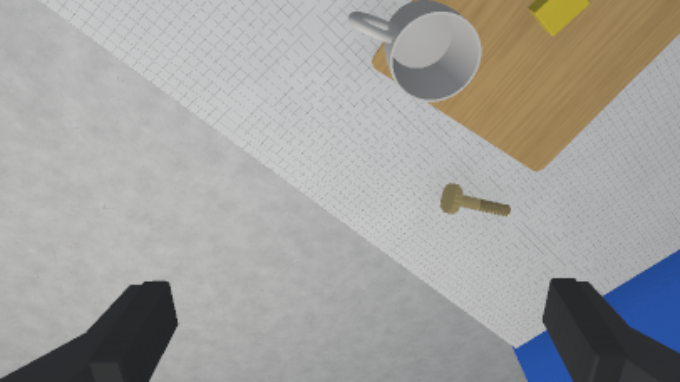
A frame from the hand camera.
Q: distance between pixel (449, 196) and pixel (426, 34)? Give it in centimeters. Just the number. 20.5
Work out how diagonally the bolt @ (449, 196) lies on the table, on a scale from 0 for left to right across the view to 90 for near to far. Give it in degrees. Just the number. 18
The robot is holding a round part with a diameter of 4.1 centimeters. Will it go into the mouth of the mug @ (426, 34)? Yes.
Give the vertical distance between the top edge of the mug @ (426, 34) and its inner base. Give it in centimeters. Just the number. 6.6
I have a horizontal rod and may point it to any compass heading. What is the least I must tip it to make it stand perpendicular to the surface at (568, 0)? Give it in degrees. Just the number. 90
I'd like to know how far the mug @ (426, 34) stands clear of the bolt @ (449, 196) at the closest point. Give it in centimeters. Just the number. 15.1
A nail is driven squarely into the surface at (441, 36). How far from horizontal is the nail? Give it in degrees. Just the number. 89
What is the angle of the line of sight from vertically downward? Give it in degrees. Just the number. 37
